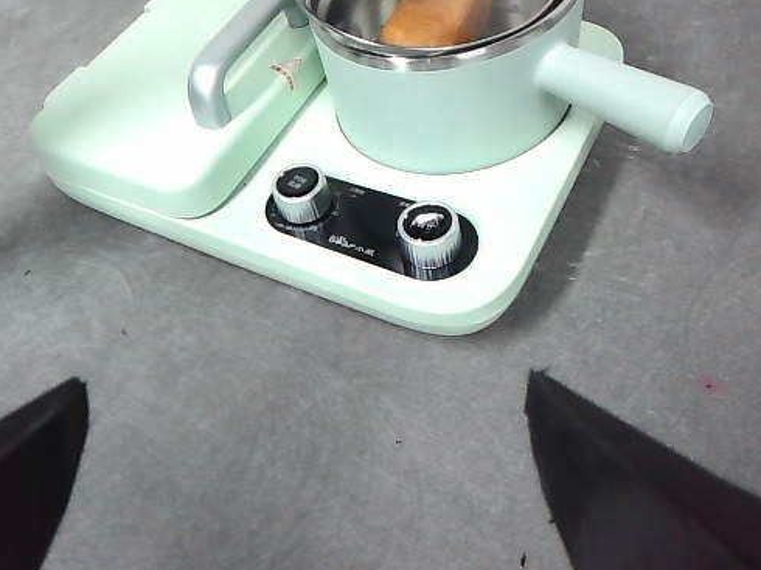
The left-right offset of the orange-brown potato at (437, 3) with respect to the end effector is 74 mm to the right.
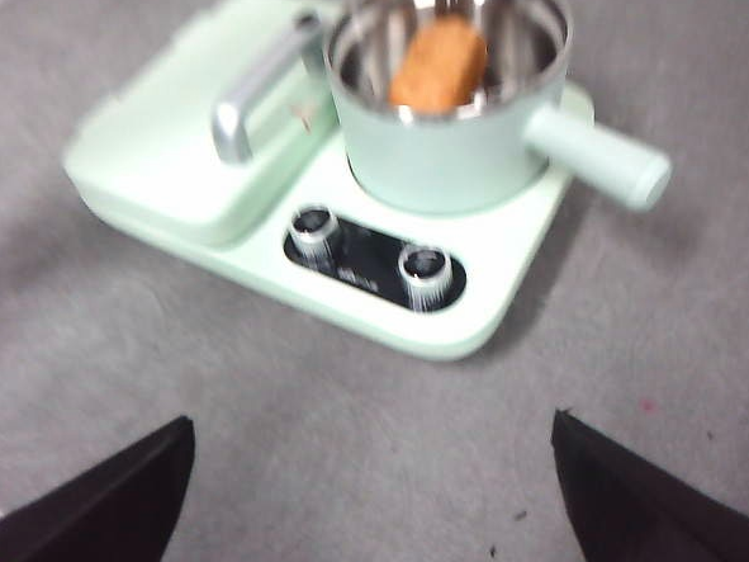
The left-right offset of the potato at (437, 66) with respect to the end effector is 41 mm to the right.
